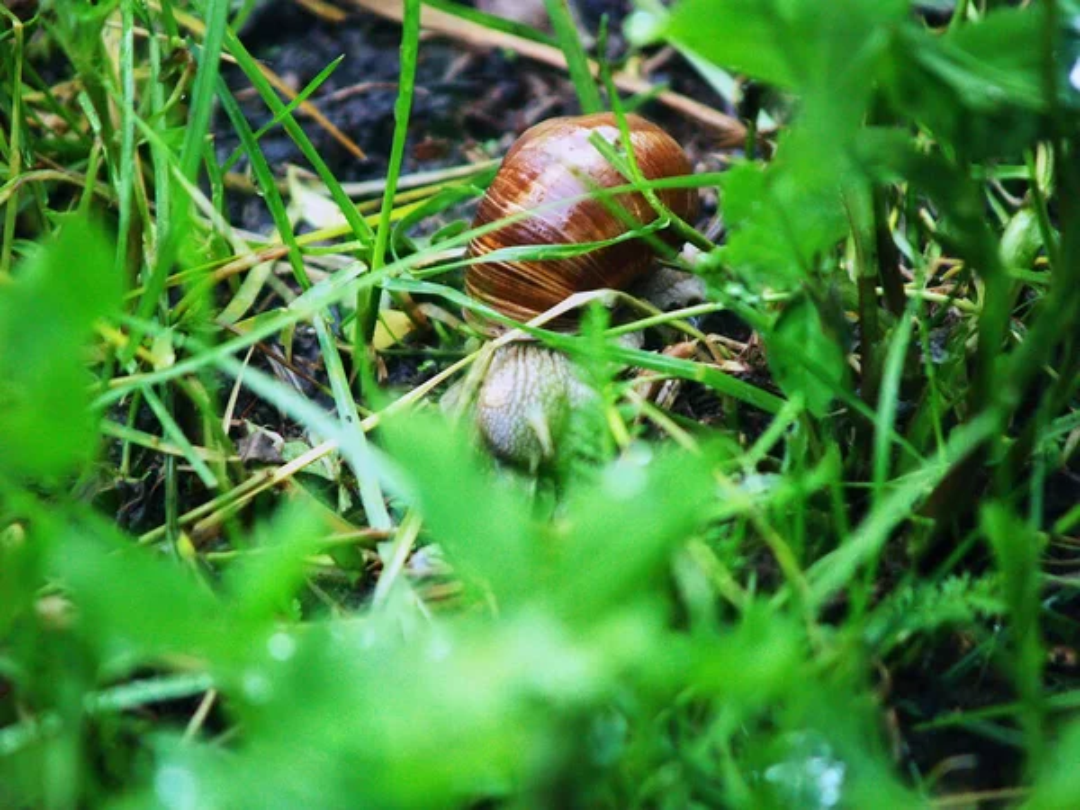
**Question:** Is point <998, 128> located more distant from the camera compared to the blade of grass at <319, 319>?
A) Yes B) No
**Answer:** B)

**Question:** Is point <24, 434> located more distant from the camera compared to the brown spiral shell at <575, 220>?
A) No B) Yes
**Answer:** A)

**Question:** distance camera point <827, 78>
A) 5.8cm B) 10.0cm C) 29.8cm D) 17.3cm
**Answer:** D)

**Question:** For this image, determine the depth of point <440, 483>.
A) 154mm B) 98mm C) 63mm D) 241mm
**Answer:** A)

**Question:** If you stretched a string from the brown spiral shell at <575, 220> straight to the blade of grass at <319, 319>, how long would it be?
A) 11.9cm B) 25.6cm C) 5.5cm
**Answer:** C)

